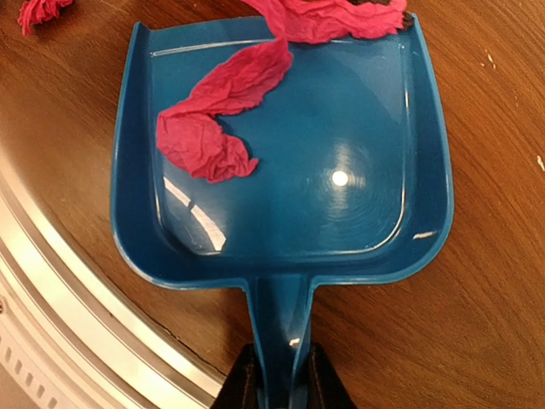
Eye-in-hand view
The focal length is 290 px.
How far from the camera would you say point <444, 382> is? About 11.1 cm.
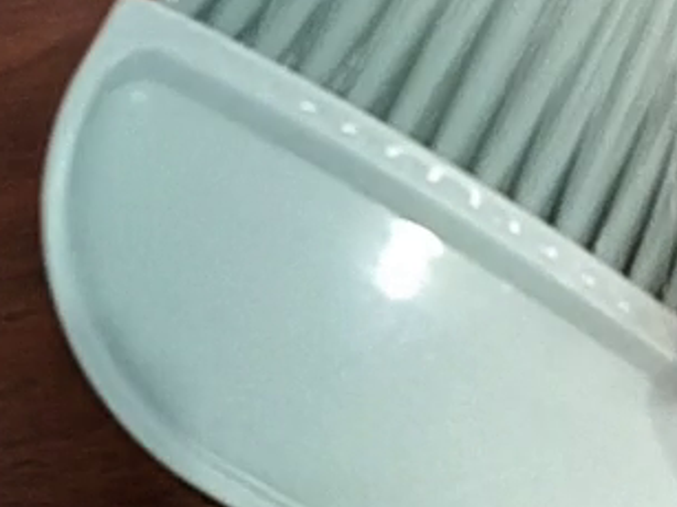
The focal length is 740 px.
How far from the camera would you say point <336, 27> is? About 9.9 cm.
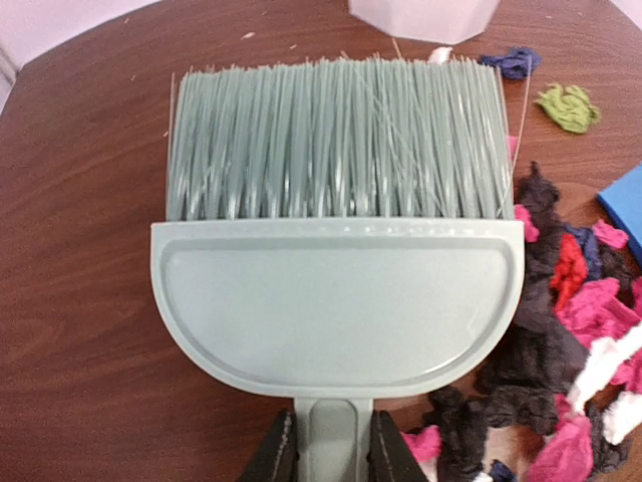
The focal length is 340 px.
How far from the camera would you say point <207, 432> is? About 16.9 cm.
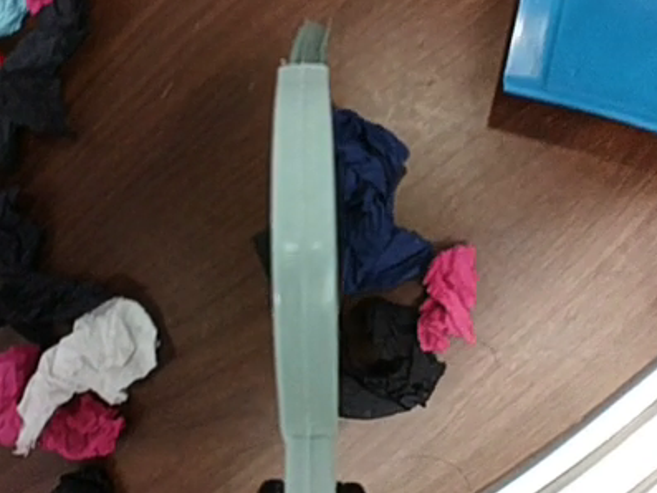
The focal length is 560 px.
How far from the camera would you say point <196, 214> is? About 22.3 cm.
